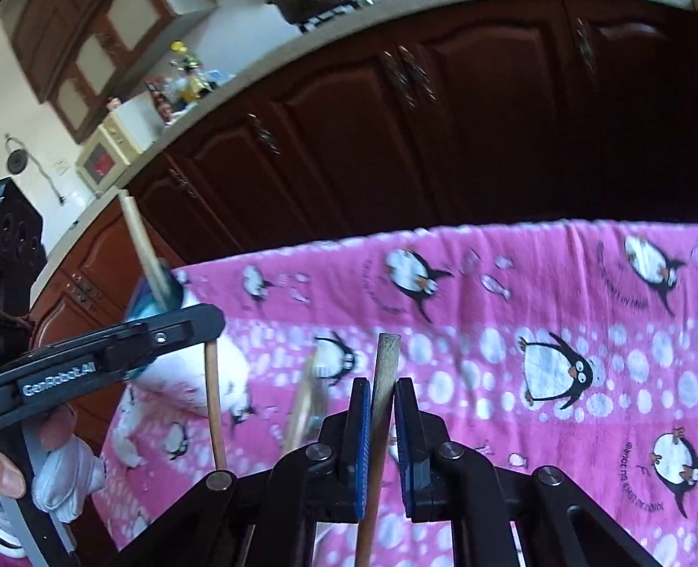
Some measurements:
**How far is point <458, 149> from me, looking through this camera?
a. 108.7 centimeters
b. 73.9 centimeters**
b. 73.9 centimeters

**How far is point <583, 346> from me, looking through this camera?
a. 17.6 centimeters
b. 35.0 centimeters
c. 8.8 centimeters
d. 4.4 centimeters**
a. 17.6 centimeters

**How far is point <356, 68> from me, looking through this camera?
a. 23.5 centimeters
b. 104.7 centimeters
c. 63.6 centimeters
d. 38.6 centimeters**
c. 63.6 centimeters

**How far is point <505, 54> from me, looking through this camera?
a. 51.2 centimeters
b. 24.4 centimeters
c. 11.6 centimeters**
a. 51.2 centimeters

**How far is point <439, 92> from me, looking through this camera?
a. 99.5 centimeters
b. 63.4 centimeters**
b. 63.4 centimeters

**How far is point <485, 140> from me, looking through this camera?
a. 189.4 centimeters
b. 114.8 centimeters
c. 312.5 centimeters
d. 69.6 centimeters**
d. 69.6 centimeters

